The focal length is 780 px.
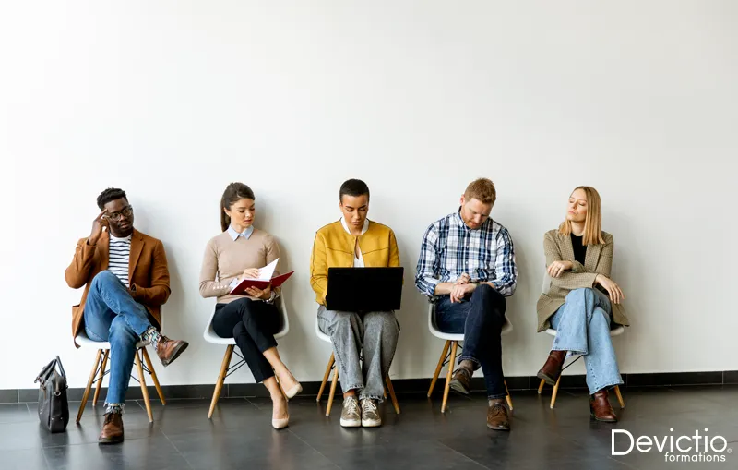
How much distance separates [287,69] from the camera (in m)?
4.65

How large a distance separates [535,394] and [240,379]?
5.81 ft

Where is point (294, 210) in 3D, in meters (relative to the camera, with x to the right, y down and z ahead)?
(-0.44, -0.15, 4.68)

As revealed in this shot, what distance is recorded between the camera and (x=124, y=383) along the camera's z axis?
3.74 m

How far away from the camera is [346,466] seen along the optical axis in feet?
10.3

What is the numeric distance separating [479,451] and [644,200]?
246 centimetres

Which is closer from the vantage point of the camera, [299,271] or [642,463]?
[642,463]

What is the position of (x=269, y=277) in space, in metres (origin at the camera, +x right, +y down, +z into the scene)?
(-0.52, 0.22, 4.09)

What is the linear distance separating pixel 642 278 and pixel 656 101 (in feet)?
3.80

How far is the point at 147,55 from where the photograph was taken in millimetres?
4504

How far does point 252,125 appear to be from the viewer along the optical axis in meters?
4.61

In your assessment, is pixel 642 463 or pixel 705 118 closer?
pixel 642 463

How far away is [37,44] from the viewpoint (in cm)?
439

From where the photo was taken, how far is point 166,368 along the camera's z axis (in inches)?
180

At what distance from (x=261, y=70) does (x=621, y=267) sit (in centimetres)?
259

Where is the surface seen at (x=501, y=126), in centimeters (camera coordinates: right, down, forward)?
(83, -68, 491)

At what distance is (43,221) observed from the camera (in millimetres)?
4414

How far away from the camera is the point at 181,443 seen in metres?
3.52

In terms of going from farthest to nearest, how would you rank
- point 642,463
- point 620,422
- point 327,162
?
point 327,162
point 620,422
point 642,463

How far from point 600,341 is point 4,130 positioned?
11.3 ft

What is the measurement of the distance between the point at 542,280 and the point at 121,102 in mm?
2756

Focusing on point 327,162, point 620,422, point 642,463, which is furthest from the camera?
point 327,162
